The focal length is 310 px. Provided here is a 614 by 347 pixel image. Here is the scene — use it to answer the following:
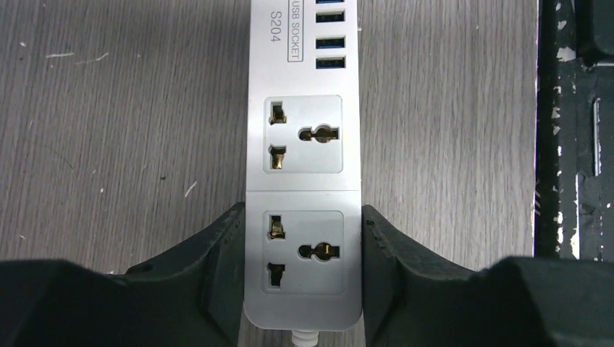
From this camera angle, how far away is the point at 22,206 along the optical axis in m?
0.173

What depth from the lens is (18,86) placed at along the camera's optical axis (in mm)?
181

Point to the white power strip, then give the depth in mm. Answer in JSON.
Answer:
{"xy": [304, 184], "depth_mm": 128}

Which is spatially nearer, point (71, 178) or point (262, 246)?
point (262, 246)

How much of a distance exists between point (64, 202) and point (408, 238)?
0.181 m

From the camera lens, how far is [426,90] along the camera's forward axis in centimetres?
16.3

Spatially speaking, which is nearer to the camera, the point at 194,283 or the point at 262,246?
the point at 194,283

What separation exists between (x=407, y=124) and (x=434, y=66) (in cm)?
3.5

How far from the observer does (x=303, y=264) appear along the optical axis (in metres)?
0.124

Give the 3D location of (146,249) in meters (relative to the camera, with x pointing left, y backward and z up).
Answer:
(0.085, -0.165, -0.039)

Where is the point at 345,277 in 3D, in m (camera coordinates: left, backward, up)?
(-0.015, -0.123, -0.040)

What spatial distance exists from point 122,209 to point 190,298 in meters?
0.121

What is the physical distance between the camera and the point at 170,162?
0.169 m

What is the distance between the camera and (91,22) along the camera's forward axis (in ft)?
0.597

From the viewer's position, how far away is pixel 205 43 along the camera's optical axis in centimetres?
17.5

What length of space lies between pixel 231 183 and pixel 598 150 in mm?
185

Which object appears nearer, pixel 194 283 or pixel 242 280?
pixel 194 283

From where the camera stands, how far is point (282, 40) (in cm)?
13.6
